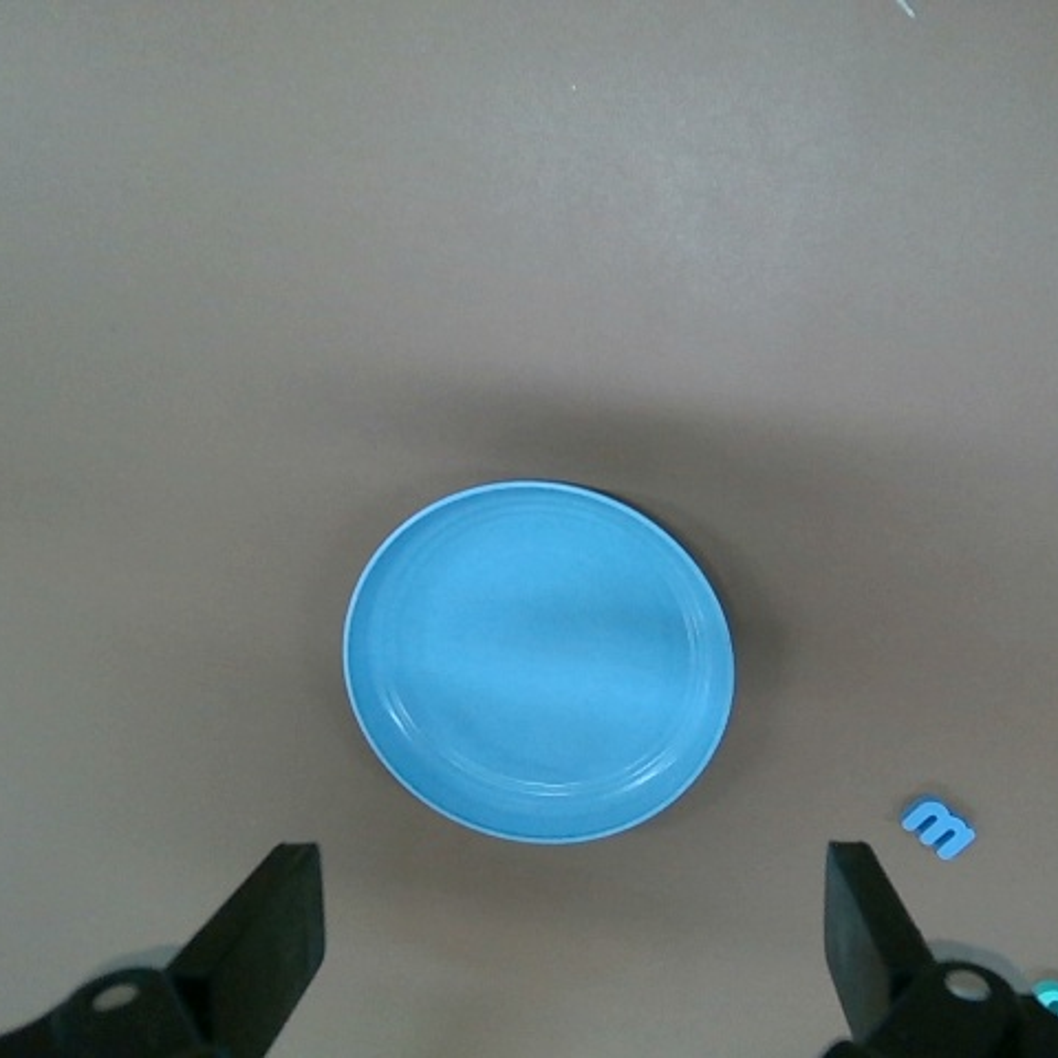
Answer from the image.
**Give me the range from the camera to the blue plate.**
0.445 m

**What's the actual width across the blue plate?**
0.196 m

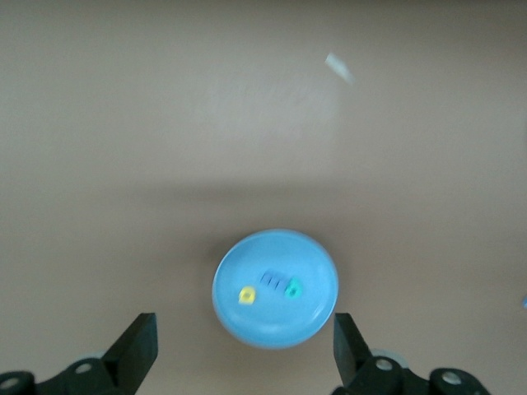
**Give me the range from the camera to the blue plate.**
0.523 m

